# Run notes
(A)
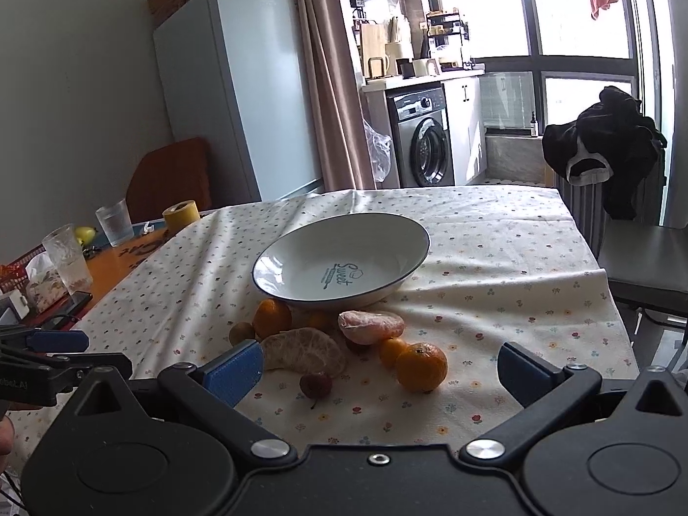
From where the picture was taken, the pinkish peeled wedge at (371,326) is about 28 cm away.
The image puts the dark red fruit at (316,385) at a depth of 26 cm.
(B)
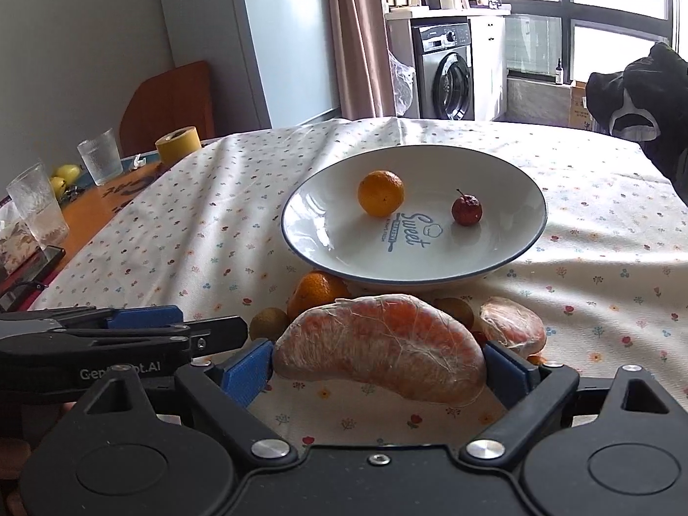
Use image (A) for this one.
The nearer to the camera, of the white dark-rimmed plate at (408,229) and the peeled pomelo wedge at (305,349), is the peeled pomelo wedge.
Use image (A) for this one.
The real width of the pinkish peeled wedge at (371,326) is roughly 3 cm.
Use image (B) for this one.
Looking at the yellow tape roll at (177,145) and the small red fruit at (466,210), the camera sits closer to the small red fruit.
